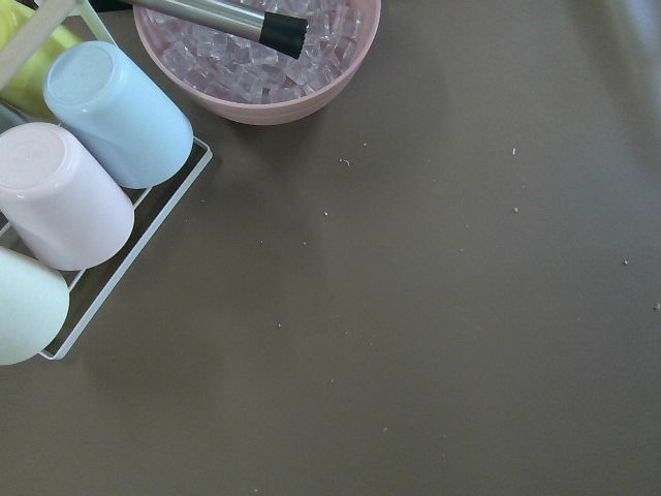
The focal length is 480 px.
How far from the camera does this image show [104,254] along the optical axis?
33.8cm

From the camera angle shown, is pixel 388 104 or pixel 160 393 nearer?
pixel 160 393

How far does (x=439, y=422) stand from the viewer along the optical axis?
41.2 cm

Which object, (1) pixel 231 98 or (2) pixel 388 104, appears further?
(2) pixel 388 104

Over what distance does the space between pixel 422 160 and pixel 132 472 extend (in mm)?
375

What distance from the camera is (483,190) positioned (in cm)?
46.3

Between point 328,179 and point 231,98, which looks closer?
point 231,98

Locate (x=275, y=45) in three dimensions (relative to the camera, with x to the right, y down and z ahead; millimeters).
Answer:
(-46, -170, 398)

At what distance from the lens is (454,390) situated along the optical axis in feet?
1.375

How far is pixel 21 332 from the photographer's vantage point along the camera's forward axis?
0.302m

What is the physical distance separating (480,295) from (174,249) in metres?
0.282

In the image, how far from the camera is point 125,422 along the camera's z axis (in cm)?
39.9

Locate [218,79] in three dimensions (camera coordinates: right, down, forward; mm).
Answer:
(-97, -149, 416)

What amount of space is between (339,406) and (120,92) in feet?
0.957

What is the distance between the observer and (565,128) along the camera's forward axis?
483 mm

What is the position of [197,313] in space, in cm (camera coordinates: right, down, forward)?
(-11.7, 5.5, 42.3)

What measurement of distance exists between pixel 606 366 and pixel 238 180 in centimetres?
37.7

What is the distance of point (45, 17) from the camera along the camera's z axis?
0.932 ft

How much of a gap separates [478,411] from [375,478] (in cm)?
10.5

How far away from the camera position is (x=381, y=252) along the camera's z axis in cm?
44.4

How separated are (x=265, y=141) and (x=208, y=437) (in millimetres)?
272
